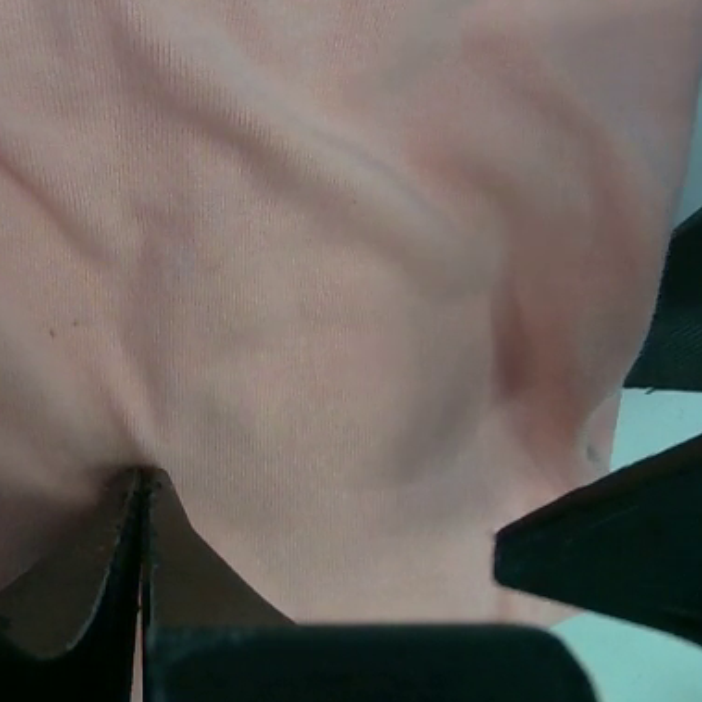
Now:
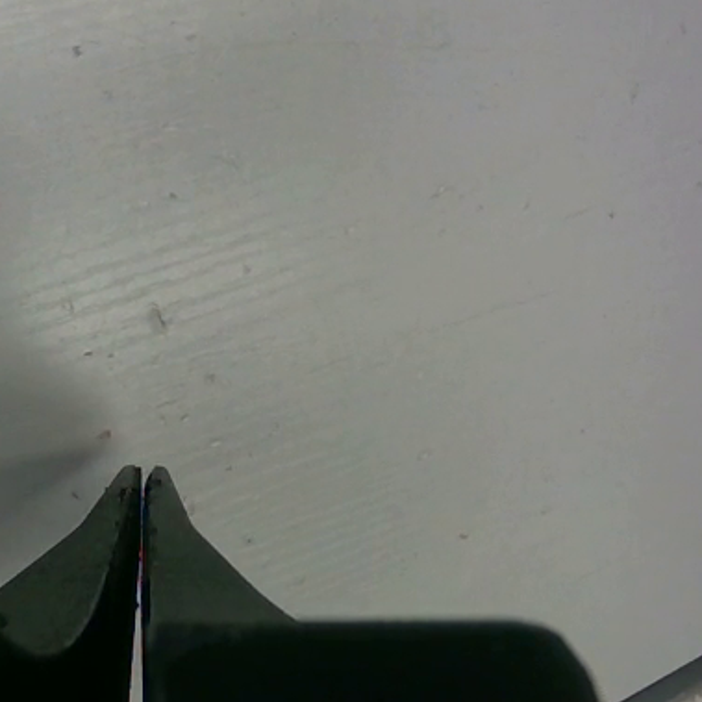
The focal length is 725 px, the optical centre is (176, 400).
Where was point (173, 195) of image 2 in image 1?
hidden
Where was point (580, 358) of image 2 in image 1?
hidden
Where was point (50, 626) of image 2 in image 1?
on the gripper
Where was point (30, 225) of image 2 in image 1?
hidden
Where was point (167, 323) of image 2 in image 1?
hidden
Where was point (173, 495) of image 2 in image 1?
on the gripper
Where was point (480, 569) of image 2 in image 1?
out of view
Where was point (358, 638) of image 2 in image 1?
on the gripper
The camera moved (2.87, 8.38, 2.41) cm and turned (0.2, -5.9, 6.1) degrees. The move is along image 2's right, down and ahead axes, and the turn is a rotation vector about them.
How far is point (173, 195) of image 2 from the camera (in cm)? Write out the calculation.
In image 1: hidden, so can't triangulate
Depth by eye: about 15.2 cm
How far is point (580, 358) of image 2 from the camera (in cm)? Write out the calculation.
In image 1: hidden, so can't triangulate
Depth by eye: about 21.3 cm
